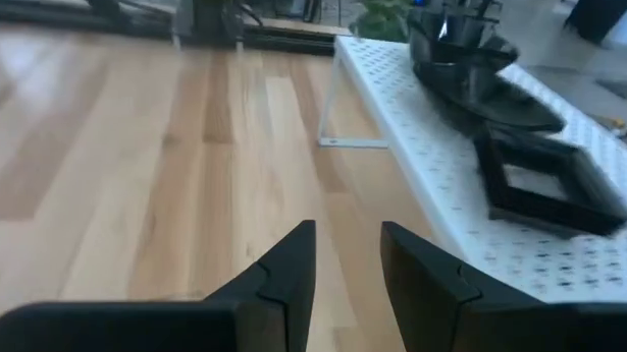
1. Depth comparison between the point at (582,38) and the point at (13,138): which is farther? Return JSON.
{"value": "point at (582,38)"}
2. Determine whether the point at (212,214) is positioned farther from the camera than the point at (607,234). Return JSON.
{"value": true}
3. Quick one: the point at (65,196) nearer the lens than the point at (551,147)? Return JSON.
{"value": false}
4. what's the real distance the point at (76,226) to the point at (212,214)
Give it in m. Return JSON.
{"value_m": 0.113}
5. Is the point at (76,226) more than 0.6 m from where the picture was taken? Return JSON.
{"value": false}
6. Measure the straight-line distance from the point at (607,234) to the point at (551,147). Give it in m. Return JSON.
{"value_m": 0.058}
